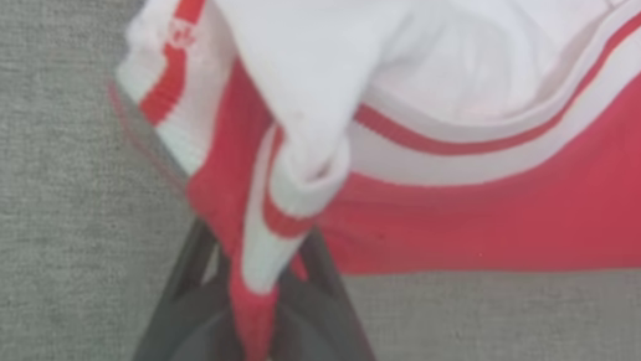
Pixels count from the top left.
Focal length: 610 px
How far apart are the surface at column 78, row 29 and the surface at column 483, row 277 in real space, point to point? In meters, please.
0.145
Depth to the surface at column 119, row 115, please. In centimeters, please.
16.9
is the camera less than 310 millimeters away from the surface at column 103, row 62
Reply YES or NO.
YES
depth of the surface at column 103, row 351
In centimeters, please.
15.9
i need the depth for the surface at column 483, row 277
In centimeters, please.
19.8
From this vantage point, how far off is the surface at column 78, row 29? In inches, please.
6.7
